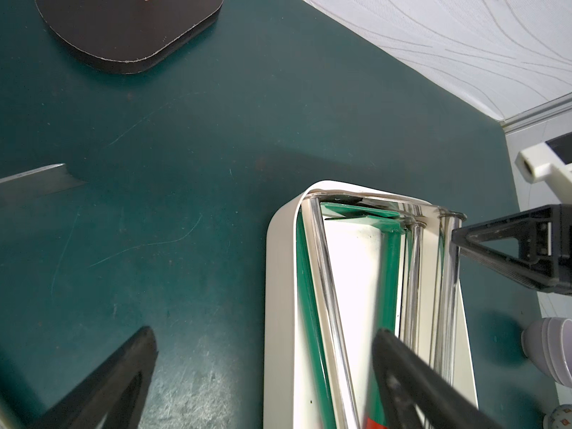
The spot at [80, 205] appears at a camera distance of 20.0 cm.
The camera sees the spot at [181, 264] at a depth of 23.6 cm.
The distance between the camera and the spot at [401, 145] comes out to 45.8 cm.
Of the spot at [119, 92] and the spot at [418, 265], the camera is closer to the spot at [119, 92].
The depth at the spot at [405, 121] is 47.9 cm.
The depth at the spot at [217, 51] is 29.9 cm.
